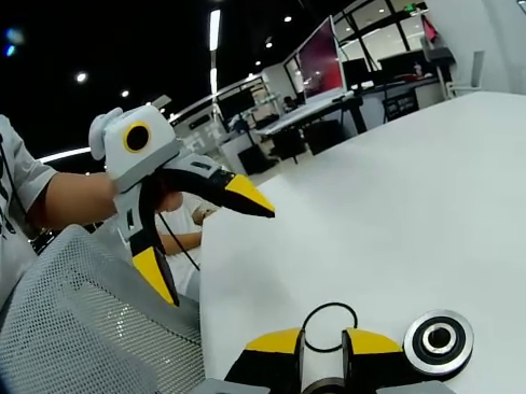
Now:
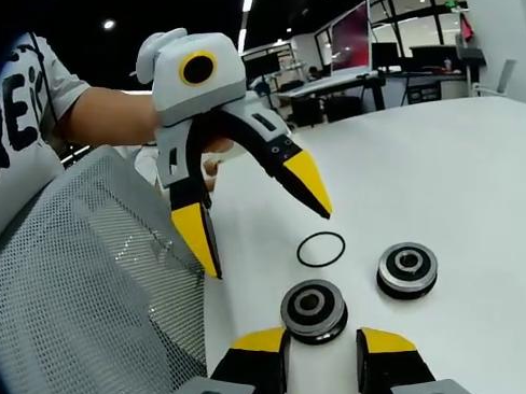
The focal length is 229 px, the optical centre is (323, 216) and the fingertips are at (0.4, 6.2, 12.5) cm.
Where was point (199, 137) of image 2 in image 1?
[152, 197]
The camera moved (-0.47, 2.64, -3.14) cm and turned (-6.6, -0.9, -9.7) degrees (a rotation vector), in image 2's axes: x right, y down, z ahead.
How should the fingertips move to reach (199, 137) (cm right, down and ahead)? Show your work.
In image 1: (152, 197)
Lens distortion: too large to triangulate
Depth ≈ 16.9 cm
Right of the camera ≈ -10.7 cm
Down from the camera ≈ -6.9 cm
From the fingertips = (right, down, depth) − fingertips = (-10.7, -6.9, 16.9) − (0.4, 6.2, 12.5) = (-11.1, -13.1, 4.4) cm
Between the fingers? no
